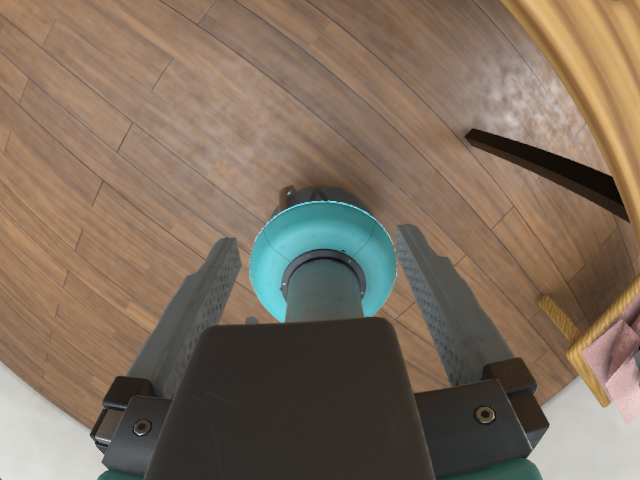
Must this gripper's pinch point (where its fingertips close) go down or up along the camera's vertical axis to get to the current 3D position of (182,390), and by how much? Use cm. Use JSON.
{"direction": "down", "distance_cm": 1.7}

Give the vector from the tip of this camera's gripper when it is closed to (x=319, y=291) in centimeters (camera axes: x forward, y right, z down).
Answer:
(42.9, 0.1, 9.1)

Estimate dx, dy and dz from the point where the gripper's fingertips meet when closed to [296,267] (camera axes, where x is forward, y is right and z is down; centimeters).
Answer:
(55.3, -5.0, 5.7)

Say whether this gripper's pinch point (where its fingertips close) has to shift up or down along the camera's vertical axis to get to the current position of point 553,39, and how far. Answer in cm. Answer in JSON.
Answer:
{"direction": "up", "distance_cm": 18.4}

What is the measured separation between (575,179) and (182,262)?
1.23 metres

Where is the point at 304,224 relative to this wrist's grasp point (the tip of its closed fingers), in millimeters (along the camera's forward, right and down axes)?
(532, -31, -36)

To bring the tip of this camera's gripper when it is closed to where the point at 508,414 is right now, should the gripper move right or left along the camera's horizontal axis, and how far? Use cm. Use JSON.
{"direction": "right", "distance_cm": 3.7}

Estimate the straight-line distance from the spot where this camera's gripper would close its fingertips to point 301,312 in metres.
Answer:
0.41

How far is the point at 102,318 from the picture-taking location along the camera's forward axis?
1.31m

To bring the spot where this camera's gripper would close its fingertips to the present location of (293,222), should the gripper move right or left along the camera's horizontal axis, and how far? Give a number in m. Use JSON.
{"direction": "left", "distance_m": 0.055}

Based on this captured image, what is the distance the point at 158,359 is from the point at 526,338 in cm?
173.8

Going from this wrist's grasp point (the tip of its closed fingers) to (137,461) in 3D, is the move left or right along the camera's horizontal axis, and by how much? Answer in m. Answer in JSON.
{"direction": "left", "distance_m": 0.032}

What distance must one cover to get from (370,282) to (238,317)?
2.387 feet

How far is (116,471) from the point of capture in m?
0.04

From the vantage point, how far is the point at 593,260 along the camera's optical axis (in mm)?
1197

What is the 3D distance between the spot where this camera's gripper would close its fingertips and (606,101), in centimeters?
32.6

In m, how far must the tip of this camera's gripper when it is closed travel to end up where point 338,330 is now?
0.12

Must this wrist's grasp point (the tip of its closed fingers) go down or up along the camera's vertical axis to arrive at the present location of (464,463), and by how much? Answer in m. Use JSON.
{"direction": "down", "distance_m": 0.034}

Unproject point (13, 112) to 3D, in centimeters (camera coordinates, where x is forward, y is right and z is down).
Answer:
(89.1, -128.3, -53.4)

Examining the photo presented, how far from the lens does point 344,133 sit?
39.09 inches
